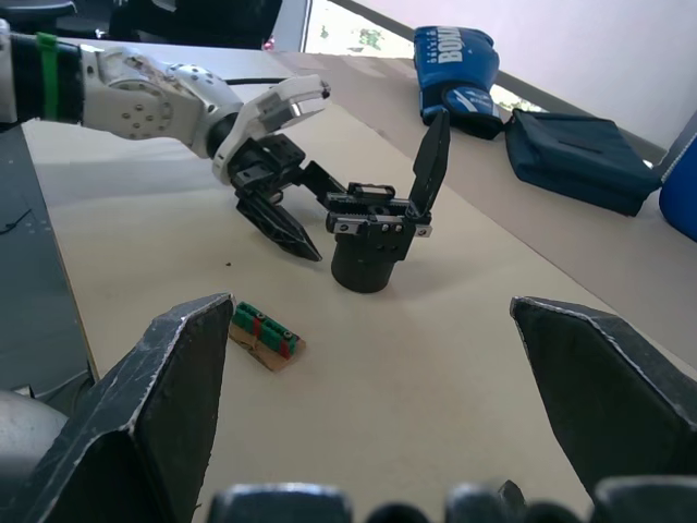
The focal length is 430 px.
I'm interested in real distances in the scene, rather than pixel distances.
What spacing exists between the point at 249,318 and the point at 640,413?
0.753ft

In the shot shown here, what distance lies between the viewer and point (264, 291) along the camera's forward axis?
302 mm

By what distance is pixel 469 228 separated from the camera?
44.2 centimetres

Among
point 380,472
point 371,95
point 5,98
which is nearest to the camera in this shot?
point 380,472

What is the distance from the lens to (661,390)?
0.061 meters

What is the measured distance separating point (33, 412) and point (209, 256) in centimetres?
23.4

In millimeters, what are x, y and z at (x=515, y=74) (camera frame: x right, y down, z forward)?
(353, -408, 924)

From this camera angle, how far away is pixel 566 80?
0.853 m

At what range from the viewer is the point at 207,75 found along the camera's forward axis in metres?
0.353

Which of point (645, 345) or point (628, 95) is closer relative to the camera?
point (645, 345)

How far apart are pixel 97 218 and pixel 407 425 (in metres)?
0.271

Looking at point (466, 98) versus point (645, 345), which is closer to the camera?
point (645, 345)

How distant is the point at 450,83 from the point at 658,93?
0.387 m

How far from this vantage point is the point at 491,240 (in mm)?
434

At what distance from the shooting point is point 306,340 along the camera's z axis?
0.275 metres

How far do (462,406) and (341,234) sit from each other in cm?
13.6

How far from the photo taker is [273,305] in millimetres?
293

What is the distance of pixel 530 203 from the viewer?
0.525 m

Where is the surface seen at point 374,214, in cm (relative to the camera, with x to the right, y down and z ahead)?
(1.5, -3.3, 29.8)

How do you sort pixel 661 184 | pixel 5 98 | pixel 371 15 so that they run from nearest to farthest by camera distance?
1. pixel 5 98
2. pixel 661 184
3. pixel 371 15

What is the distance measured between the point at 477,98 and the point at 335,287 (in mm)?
479

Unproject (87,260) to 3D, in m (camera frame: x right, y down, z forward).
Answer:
(-0.181, -0.001, 0.289)

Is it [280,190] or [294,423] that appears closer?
[294,423]
